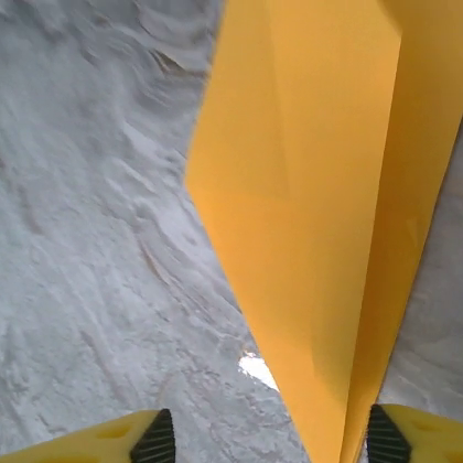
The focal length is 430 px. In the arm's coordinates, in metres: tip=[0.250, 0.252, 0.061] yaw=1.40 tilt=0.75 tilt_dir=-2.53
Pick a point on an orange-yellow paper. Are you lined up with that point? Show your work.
Orange-yellow paper: pixel (334, 104)
Spot straight below the gripper: (350, 388)
Gap right in the image ≈ 0.000 m
Gap up in the image ≈ 0.087 m
Image right, in the arm's axes = (cos(yaw), sin(yaw)) = (cos(1.40), sin(1.40)) = (0.170, 0.985)
Image up, in the arm's axes = (-sin(yaw), cos(yaw)) = (-0.985, 0.170)
Move = gap right × image right + gap up × image up = 0.000 × (0.170, 0.985) + 0.087 × (-0.985, 0.170) = (-0.086, 0.015) m
Target = tip + move = (0.250, 0.252) + (-0.086, 0.015) = (0.164, 0.267) m
Distance to move = √((-0.086)² + 0.015²) = 0.087 m
Lined up (within 0.02 m)? 0.087 ≥ 0.02, so no
